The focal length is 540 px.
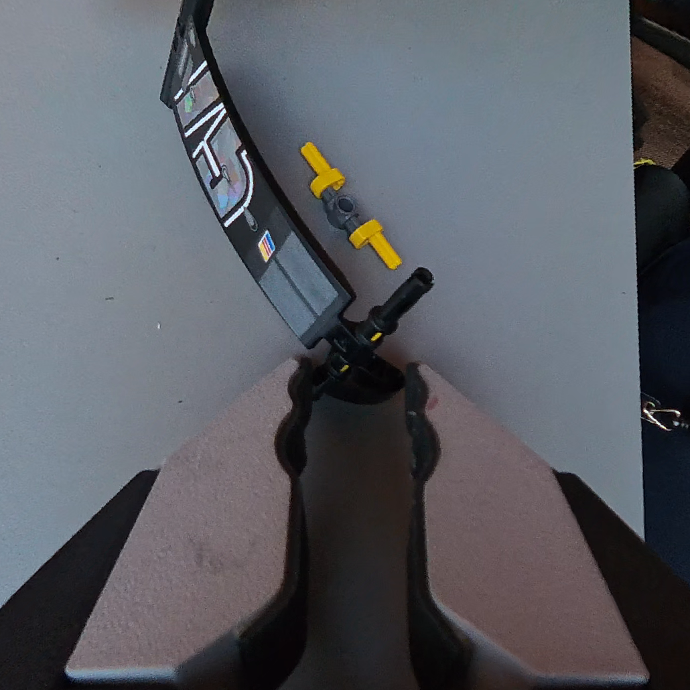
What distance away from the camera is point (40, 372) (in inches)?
5.21

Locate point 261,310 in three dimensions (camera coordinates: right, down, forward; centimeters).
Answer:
(-2.4, -0.8, 15.9)

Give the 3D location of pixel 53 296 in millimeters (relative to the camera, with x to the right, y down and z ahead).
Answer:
(-73, -10, 140)

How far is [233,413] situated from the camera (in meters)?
0.109

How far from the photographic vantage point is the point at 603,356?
0.659 ft

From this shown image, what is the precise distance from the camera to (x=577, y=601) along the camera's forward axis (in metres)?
0.067

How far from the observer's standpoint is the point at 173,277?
153mm

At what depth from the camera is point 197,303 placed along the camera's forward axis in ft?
0.503

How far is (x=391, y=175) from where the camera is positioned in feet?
0.643

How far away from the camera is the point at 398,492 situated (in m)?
0.152

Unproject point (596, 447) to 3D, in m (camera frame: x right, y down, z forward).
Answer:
(0.089, 0.038, 0.184)

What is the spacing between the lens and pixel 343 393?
144 mm
